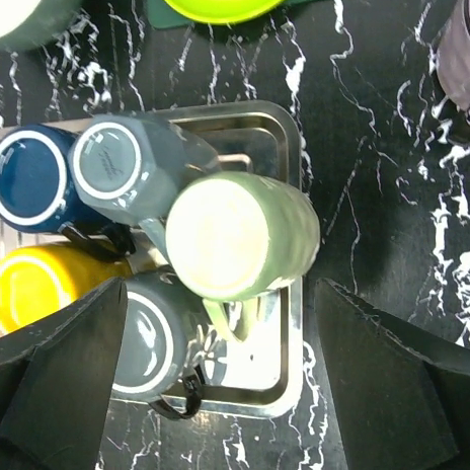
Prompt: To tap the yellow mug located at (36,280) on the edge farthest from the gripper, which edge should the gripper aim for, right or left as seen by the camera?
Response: left

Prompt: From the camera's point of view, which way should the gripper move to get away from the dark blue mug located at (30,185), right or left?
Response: right

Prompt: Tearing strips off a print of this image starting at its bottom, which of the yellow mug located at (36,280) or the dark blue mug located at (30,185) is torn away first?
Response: the yellow mug

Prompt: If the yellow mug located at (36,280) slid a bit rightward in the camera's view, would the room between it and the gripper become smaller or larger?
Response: smaller

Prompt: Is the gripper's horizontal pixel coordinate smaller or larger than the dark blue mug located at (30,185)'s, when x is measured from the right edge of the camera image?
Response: smaller

